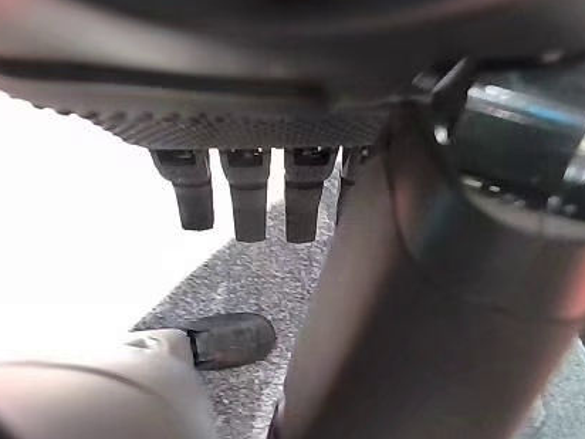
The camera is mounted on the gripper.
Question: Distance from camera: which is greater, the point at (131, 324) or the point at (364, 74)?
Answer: The point at (131, 324).

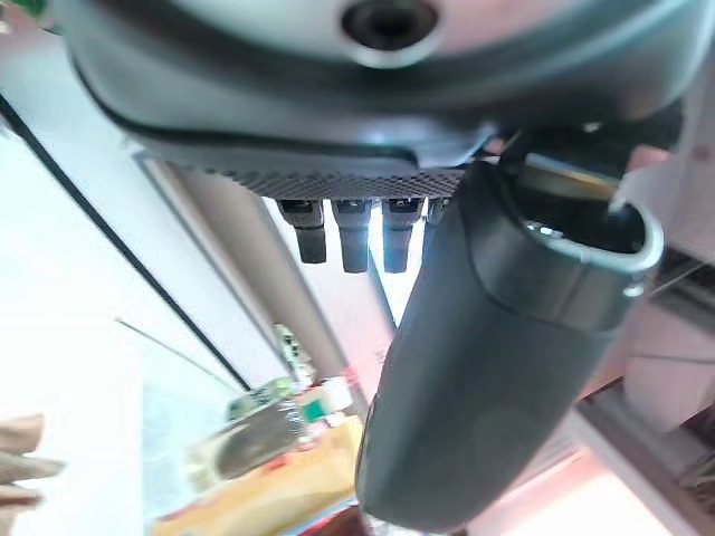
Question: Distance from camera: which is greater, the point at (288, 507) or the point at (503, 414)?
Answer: The point at (288, 507).

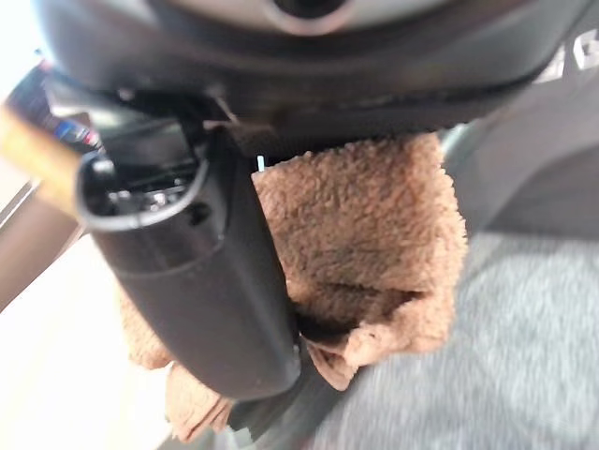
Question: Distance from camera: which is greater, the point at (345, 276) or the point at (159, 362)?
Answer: The point at (159, 362).

